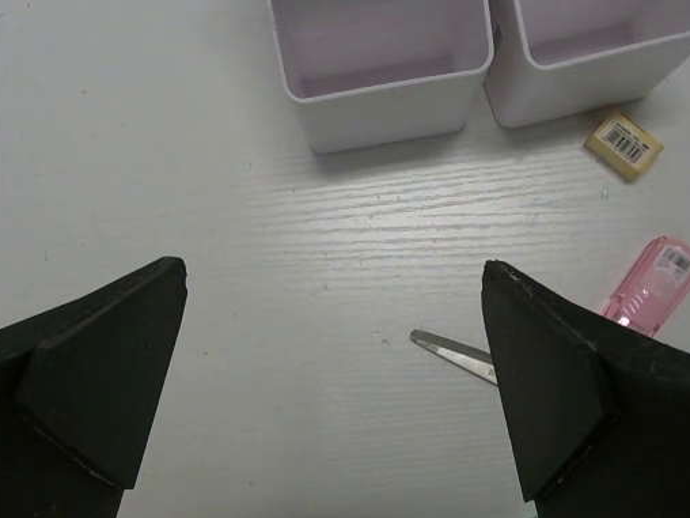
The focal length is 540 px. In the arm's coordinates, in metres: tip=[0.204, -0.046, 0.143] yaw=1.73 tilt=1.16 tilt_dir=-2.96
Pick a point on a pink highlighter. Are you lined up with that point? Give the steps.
Pink highlighter: at (668, 267)
Spot straight below the gripper: (350, 314)
Gap right in the image: about 0.160 m
Gap up in the image: about 0.022 m
Image right, in the arm's axes = (cos(yaw), sin(yaw)) = (cos(1.73), sin(1.73)) = (-0.159, 0.987)
Image up, in the arm's axes = (-sin(yaw), cos(yaw)) = (-0.987, -0.159)
Move = gap right * image right + gap up * image up = 0.160 * (-0.159, 0.987) + 0.022 * (-0.987, -0.159) = (-0.047, 0.154) m
Target = tip + move = (0.204, -0.046) + (-0.047, 0.154) = (0.157, 0.108) m
Distance to move = sqrt((-0.047)^2 + 0.154^2) = 0.161 m
Lined up (within 0.02 m)? 0.161 >= 0.02, so no
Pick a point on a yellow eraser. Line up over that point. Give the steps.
Yellow eraser: at (621, 142)
Spot straight below the gripper: (350, 314)
Gap right in the image: about 0.145 m
Gap up in the image: about 0.088 m
Image right, in the arm's axes = (cos(yaw), sin(yaw)) = (cos(1.73), sin(1.73)) = (-0.159, 0.987)
Image up, in the arm's axes = (-sin(yaw), cos(yaw)) = (-0.987, -0.159)
Move = gap right * image right + gap up * image up = 0.145 * (-0.159, 0.987) + 0.088 * (-0.987, -0.159) = (-0.110, 0.129) m
Target = tip + move = (0.204, -0.046) + (-0.110, 0.129) = (0.094, 0.083) m
Distance to move = sqrt((-0.110)^2 + 0.129^2) = 0.170 m
Lined up before moving (within 0.02 m)? 0.170 >= 0.02, so no
